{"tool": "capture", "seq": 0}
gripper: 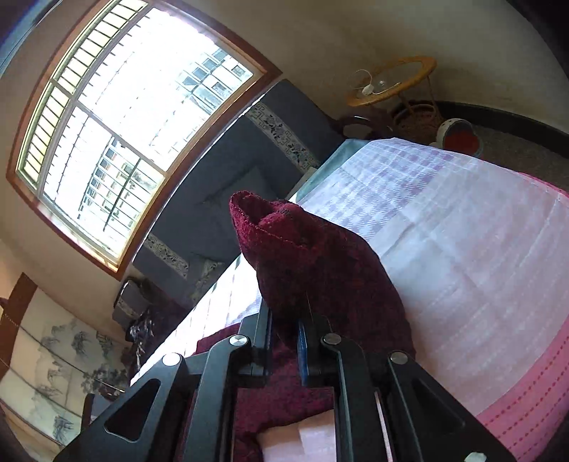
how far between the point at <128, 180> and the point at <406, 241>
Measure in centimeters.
179.5
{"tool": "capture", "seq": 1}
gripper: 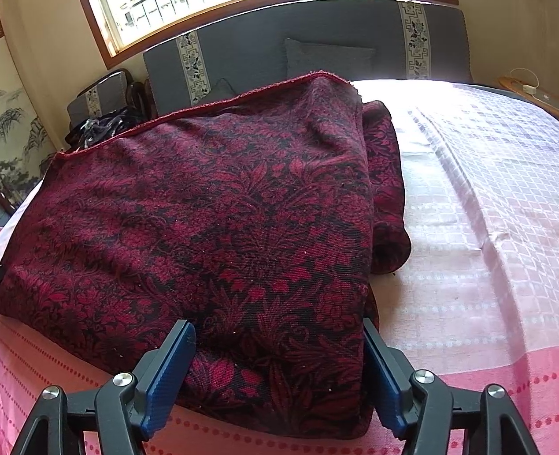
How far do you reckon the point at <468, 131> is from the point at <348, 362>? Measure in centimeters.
30.6
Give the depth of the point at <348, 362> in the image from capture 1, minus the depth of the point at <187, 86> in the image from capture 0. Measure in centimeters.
-102.7
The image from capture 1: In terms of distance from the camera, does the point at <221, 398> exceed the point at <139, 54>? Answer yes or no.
No
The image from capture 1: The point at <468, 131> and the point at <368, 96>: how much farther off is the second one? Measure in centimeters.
11.0
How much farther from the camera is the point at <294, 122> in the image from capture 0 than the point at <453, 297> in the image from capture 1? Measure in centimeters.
90.8
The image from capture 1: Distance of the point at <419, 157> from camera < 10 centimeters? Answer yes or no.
No
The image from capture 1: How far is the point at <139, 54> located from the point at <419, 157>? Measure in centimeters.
165.4
